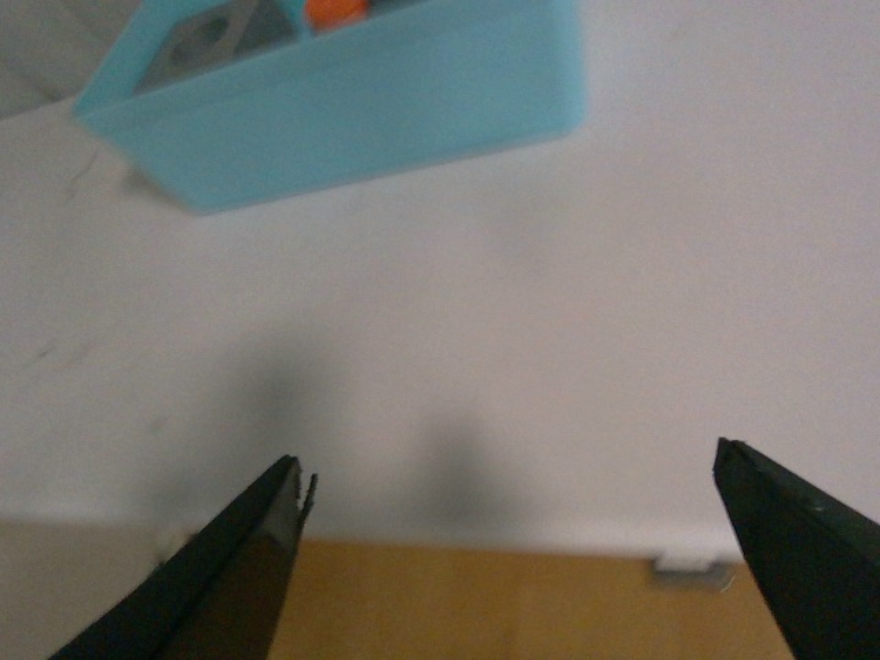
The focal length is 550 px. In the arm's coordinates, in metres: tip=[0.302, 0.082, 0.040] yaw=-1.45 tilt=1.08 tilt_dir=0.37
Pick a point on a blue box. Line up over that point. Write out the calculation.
Blue box: at (432, 81)
Where the gripper would land: (604, 552)
Offset right in the image: about -0.049 m
Offset up in the image: about 0.228 m
Image right, in the arm's axes = (cos(yaw), sin(yaw)) = (cos(-1.45), sin(-1.45)) = (0.121, -0.993)
Image up, in the arm's axes = (-sin(yaw), cos(yaw)) = (0.993, 0.121)
Move = offset right * image right + offset up * image up = -0.049 * (0.121, -0.993) + 0.228 * (0.993, 0.121) = (0.220, 0.076) m
New position = tip + move = (0.302, 0.082) + (0.220, 0.076) = (0.522, 0.158) m
Distance to move = sqrt(0.220^2 + 0.076^2) = 0.233 m
Lined up before moving (within 0.02 m)? 0.233 >= 0.02, so no
